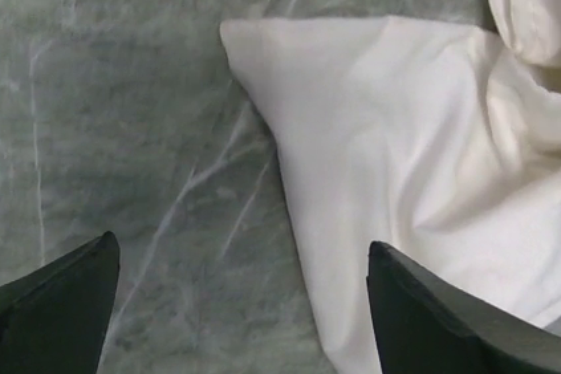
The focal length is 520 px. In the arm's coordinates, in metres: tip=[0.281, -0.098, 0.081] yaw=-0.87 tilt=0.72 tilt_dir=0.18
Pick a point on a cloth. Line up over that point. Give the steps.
Cloth: pixel (519, 158)
Going straight down, the gripper lands at: (179, 188)
Error right in the image ~ 0.161 m
Error up in the image ~ 0.006 m
Image right, in the arm's axes = (cos(yaw), sin(yaw)) = (cos(-0.87), sin(-0.87)) = (0.645, -0.764)
Image up, in the arm's axes = (-sin(yaw), cos(yaw)) = (0.764, 0.645)
Move = error right * image right + error up * image up = 0.161 * (0.645, -0.764) + 0.006 * (0.764, 0.645) = (0.108, -0.119) m
Target = tip + move = (0.281, -0.098) + (0.108, -0.119) = (0.389, -0.217) m
Distance to move = sqrt(0.108**2 + (-0.119)**2) = 0.161 m
Lined up before moving (within 0.02 m)? 0.161 >= 0.02, so no
